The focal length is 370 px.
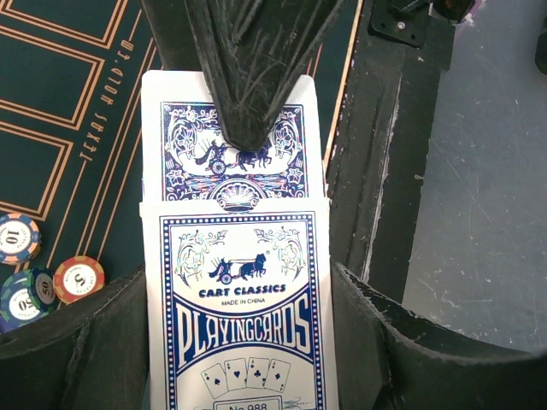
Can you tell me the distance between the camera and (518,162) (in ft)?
1.503

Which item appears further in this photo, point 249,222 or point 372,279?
point 372,279

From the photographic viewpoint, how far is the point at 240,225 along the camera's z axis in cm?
12.6

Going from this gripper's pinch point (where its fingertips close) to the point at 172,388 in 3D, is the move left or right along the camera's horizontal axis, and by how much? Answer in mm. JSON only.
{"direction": "left", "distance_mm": 21}

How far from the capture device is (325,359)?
126 mm

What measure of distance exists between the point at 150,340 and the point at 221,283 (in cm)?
2.9

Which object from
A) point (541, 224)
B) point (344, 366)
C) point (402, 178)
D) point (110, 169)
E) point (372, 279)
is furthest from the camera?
point (541, 224)

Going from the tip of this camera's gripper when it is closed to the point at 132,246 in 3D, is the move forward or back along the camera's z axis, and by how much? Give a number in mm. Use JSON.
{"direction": "forward", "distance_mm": 195}

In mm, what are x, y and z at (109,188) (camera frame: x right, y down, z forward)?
(-157, -16, 346)

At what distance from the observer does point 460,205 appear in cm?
43.0

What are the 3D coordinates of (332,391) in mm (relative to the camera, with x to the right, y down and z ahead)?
(20, 64, 125)

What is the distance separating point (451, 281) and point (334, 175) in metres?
0.177

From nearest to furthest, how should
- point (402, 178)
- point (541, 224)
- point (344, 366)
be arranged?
1. point (344, 366)
2. point (402, 178)
3. point (541, 224)

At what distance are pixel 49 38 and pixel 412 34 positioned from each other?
1.326 feet

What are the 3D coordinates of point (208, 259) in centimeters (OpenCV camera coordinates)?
(-2.2, 1.8, 12.2)

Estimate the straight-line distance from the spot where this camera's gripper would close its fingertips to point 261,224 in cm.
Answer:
2.9

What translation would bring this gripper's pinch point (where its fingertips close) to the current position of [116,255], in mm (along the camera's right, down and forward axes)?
(-135, 22, 190)

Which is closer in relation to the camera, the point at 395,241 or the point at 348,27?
the point at 395,241

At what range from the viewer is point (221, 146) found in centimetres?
12.9

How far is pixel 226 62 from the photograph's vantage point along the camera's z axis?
11.1 cm

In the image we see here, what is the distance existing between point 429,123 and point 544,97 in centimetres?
17.8

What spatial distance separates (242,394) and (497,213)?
426mm

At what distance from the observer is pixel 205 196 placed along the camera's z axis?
125mm

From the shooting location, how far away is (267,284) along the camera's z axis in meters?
0.125

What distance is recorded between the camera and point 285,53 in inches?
4.58

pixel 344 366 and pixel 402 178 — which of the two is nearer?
pixel 344 366

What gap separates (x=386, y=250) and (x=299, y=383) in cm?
29.9
